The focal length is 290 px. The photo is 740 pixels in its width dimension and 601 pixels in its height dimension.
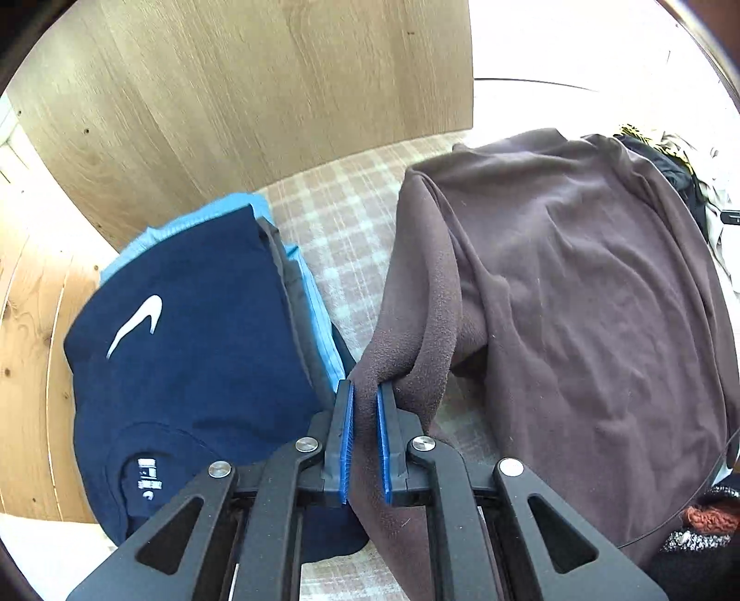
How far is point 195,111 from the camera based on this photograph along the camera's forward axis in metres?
0.174

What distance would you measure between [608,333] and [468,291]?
0.428 ft

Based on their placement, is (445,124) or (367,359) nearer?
(367,359)

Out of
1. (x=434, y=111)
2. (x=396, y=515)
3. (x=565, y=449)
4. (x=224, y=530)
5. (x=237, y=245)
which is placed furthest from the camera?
(x=434, y=111)

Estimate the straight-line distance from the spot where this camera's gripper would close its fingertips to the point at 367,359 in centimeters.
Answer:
1.5

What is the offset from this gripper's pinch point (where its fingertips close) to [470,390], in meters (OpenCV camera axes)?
(0.073, 0.019, 0.051)

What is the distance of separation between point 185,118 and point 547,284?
34.1cm

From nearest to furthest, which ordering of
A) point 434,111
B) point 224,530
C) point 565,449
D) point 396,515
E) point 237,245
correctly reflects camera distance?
1. point 224,530
2. point 396,515
3. point 565,449
4. point 237,245
5. point 434,111

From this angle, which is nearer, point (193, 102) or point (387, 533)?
point (387, 533)

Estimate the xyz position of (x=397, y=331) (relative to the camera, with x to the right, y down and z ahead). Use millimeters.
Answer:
(15, 9, 132)

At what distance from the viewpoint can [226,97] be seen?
178 millimetres

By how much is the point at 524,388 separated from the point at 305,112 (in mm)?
308

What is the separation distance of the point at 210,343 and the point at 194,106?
213 millimetres

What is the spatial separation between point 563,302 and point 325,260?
0.197 meters

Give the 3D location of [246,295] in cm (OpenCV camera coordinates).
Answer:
(-8.2, -1.2, 18.3)

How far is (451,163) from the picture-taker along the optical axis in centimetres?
21.6

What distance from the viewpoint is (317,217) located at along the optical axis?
254mm

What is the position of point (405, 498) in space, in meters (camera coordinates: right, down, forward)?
(0.011, 0.052, 0.066)

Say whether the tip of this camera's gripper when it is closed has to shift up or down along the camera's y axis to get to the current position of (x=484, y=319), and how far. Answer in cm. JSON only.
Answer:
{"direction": "up", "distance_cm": 3.1}

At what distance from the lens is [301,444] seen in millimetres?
81

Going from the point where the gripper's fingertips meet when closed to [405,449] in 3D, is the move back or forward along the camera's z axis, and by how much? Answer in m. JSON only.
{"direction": "back", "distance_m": 0.048}

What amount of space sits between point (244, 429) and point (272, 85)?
282 mm

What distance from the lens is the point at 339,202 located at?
0.255 metres

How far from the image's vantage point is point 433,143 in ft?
0.877

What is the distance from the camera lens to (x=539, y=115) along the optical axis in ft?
0.867

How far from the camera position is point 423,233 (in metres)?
0.153

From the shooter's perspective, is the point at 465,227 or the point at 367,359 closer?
the point at 367,359
